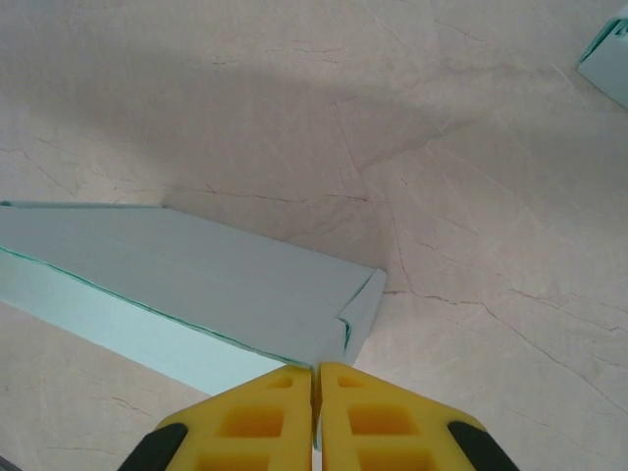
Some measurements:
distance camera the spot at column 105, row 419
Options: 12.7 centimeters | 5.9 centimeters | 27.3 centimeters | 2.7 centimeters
27.3 centimeters
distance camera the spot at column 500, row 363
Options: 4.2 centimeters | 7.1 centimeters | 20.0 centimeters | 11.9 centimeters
20.0 centimeters
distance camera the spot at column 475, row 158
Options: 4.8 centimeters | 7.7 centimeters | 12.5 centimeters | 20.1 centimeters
20.1 centimeters
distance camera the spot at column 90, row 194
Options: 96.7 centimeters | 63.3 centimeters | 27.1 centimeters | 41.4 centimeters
27.1 centimeters
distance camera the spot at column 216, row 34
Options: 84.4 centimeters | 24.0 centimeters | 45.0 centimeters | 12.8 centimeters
24.0 centimeters
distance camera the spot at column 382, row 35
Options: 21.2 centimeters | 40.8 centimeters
21.2 centimeters
